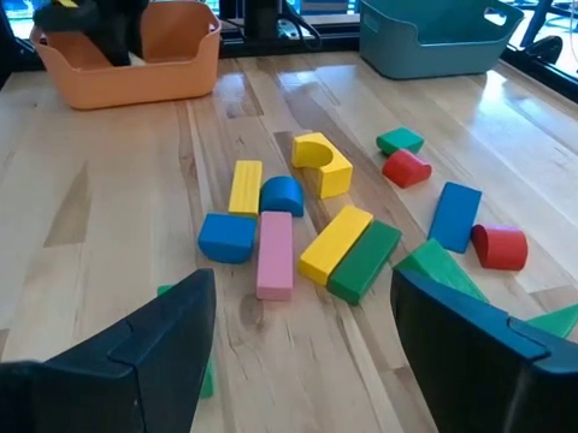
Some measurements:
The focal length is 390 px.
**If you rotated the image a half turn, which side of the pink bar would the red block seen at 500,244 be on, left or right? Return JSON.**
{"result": "left"}

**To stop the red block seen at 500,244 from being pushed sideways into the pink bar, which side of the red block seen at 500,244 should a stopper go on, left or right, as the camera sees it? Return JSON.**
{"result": "left"}

